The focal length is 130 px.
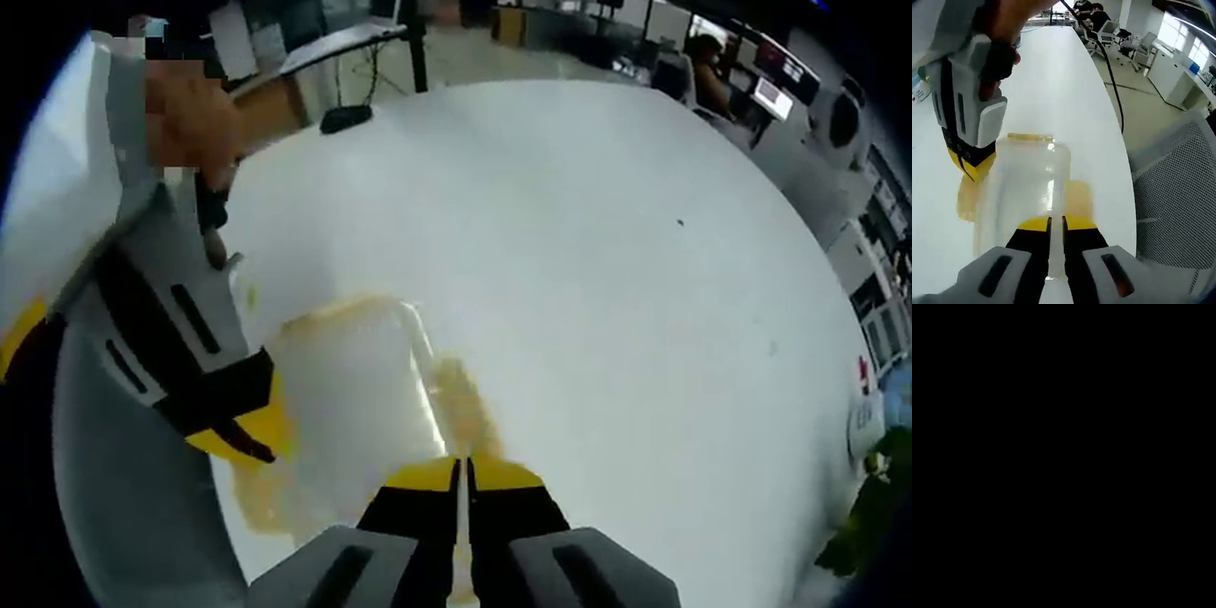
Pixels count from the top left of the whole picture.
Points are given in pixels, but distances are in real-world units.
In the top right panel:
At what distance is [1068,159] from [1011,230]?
0.527ft

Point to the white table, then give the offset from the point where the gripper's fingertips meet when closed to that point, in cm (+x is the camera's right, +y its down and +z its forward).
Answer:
(1053, 76), offset (-3.0, -29.2, 25.4)

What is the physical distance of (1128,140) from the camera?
4.165ft

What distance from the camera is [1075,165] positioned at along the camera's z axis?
9.37 inches

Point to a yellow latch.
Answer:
(1029, 136)

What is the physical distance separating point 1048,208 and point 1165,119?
2.08 m

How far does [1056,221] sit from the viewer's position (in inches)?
7.43

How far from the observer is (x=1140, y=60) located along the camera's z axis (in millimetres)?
2111

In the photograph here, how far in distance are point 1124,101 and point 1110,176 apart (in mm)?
1673

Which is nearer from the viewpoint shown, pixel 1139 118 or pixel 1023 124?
pixel 1023 124

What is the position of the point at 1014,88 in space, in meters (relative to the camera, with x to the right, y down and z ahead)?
(-0.144, -0.183, 0.341)

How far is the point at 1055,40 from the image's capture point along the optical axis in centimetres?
62.8

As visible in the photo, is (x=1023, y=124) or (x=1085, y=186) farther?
(x=1023, y=124)

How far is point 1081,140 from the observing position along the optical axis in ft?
0.87

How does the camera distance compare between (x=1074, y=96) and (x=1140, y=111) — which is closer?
(x=1074, y=96)

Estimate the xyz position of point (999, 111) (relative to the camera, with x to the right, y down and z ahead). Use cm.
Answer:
(-3.8, -2.4, 7.0)

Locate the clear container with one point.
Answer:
(1029, 190)

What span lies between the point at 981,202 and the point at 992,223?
0.04m

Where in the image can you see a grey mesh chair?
(1183, 196)

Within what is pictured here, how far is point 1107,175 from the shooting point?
0.23 meters

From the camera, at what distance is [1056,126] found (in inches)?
10.94
